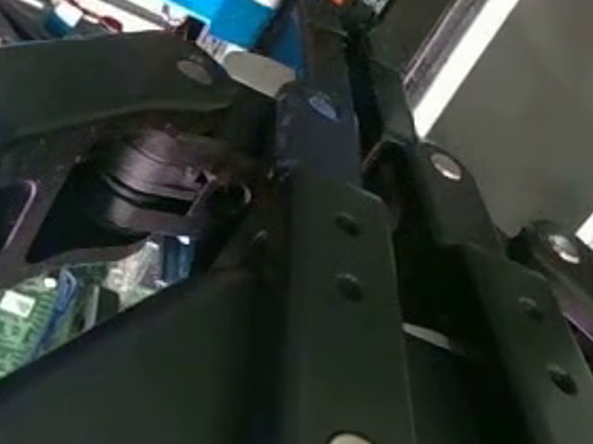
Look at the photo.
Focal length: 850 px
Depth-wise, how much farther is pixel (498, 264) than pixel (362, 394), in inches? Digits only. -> 1.1
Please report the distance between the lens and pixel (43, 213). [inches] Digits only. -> 3.9
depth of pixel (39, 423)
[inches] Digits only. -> 2.6
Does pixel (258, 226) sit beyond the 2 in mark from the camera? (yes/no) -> yes
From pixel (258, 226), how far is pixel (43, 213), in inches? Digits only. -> 1.0
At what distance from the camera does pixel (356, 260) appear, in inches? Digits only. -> 3.4
